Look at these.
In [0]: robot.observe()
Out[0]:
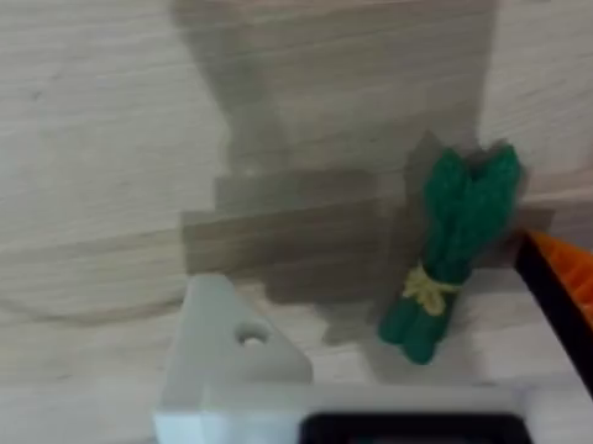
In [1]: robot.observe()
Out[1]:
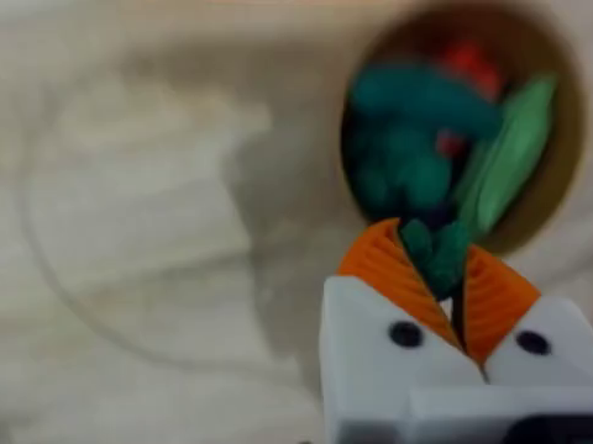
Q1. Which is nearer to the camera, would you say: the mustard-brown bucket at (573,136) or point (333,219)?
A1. The mustard-brown bucket at (573,136)

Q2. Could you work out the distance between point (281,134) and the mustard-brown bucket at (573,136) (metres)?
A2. 0.185 m

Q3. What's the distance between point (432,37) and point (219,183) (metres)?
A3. 0.172 m

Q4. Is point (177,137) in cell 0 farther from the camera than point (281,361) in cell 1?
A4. No

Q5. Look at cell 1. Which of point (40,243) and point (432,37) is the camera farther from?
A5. Point (40,243)

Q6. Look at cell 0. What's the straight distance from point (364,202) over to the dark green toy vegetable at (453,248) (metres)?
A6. 0.038 m

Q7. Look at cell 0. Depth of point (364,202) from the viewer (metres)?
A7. 0.179 m

